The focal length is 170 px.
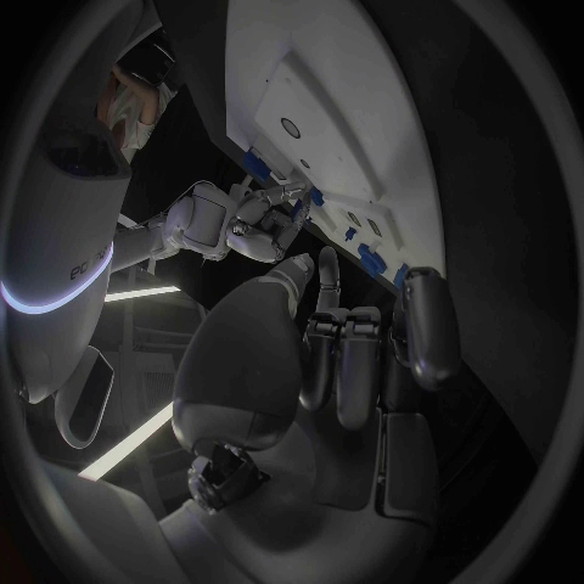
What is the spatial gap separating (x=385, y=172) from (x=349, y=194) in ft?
0.18

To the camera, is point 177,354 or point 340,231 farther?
point 177,354

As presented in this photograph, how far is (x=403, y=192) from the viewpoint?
0.320 ft

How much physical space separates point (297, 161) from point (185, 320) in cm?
253.8

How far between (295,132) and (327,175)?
5.0 centimetres

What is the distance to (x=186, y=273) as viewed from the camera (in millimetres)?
1195

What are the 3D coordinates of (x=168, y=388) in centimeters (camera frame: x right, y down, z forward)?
(-143.1, 87.7, 140.3)

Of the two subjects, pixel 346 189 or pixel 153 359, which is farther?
pixel 153 359

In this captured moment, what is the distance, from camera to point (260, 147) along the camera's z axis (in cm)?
19.5

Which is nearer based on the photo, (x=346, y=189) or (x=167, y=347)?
(x=346, y=189)

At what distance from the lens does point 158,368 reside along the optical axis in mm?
1422

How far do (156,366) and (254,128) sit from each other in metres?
2.15

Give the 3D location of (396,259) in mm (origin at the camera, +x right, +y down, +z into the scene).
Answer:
(145, -37, 207)

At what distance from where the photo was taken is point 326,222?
0.31 metres

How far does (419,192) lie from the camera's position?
0.08 meters

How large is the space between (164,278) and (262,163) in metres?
1.38

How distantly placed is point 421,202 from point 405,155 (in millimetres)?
34

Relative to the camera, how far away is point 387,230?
14.6 cm

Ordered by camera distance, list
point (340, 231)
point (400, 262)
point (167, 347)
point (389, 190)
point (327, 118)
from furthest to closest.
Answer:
point (167, 347) > point (340, 231) > point (400, 262) > point (389, 190) > point (327, 118)

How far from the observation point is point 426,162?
2.39 inches

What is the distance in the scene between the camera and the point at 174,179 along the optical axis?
86.7 cm

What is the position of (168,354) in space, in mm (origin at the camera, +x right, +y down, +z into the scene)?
(-1558, 618, 1609)

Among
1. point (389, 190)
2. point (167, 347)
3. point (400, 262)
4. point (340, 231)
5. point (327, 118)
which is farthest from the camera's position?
point (167, 347)
